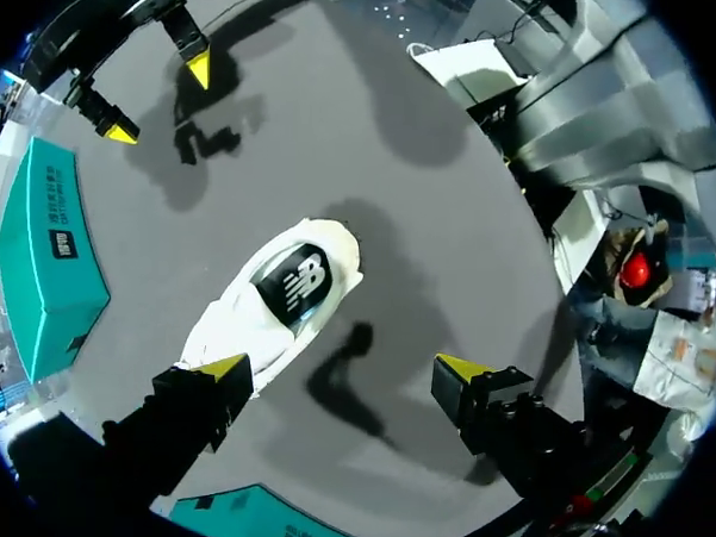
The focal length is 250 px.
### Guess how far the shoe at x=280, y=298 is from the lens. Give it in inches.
The shoe at x=280, y=298 sits about 9.8in away.

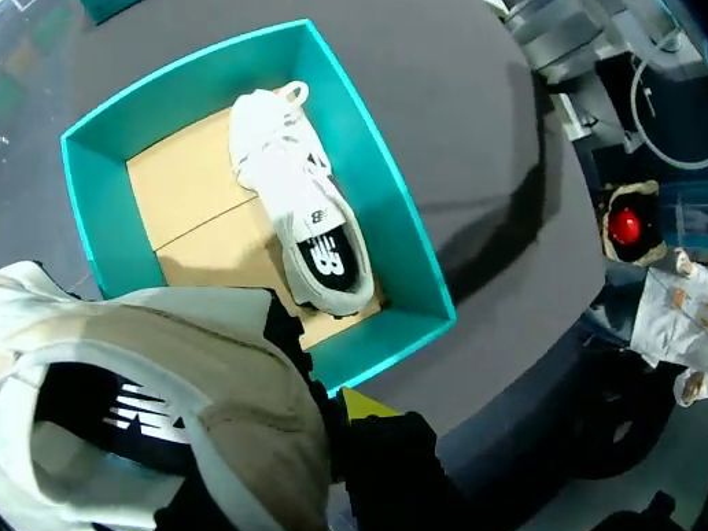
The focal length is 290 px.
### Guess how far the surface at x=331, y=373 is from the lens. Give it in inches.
The surface at x=331, y=373 sits about 11.0in away.

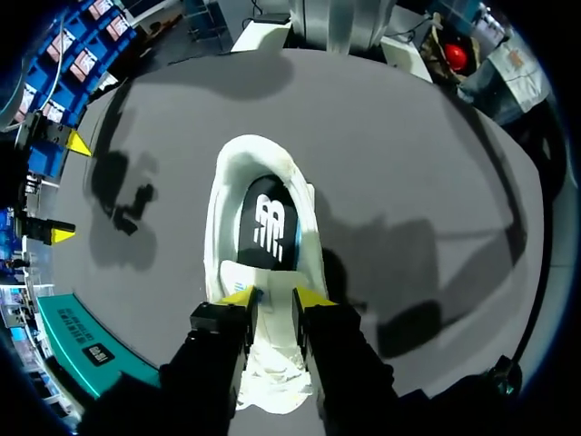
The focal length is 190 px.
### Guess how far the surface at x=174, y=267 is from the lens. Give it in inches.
The surface at x=174, y=267 sits about 8.8in away.

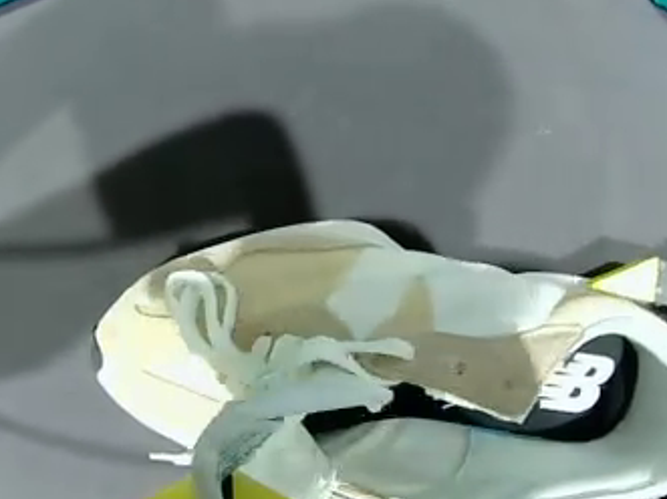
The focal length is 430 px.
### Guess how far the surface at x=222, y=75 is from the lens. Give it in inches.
The surface at x=222, y=75 sits about 8.5in away.

